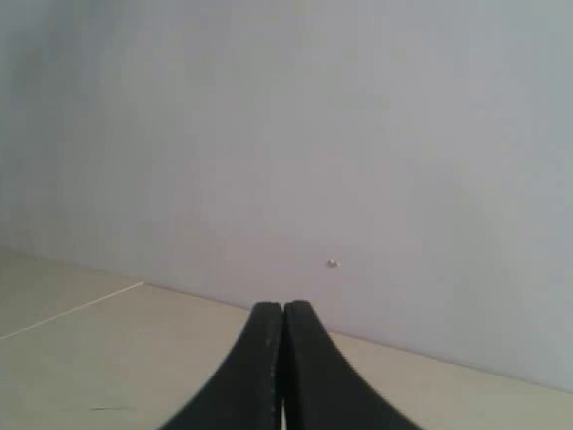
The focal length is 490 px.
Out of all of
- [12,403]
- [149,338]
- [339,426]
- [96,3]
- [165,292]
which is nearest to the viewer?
[339,426]

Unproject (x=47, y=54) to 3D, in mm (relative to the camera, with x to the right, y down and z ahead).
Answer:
(-505, -338, 1021)

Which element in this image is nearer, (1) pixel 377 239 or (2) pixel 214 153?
(1) pixel 377 239

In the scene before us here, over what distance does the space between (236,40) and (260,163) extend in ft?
0.663

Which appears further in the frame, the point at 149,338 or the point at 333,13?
the point at 149,338

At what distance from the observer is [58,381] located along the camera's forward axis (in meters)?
0.716

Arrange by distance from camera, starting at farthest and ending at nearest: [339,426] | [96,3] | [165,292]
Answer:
[165,292] > [96,3] > [339,426]

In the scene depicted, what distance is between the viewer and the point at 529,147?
595 millimetres

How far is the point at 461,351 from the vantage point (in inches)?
28.19

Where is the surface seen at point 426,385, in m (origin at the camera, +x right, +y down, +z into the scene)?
(0.188, 0.230, 0.674)

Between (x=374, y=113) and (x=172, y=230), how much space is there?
0.491 m

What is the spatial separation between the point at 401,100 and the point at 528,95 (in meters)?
0.153

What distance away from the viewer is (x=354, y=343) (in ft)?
2.598

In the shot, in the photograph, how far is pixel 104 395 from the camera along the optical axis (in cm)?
67.6

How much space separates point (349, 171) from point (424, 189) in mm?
113

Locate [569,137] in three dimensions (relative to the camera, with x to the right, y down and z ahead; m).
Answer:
(0.325, -0.090, 0.571)

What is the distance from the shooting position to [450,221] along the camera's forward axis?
26.40 inches

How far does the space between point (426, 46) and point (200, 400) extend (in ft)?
2.070

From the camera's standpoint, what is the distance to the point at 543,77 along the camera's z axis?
568 mm

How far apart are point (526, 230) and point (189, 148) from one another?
1.864 feet

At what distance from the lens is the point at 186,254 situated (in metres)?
0.978

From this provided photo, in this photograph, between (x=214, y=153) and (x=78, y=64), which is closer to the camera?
(x=214, y=153)

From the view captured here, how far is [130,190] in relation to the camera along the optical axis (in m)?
1.012
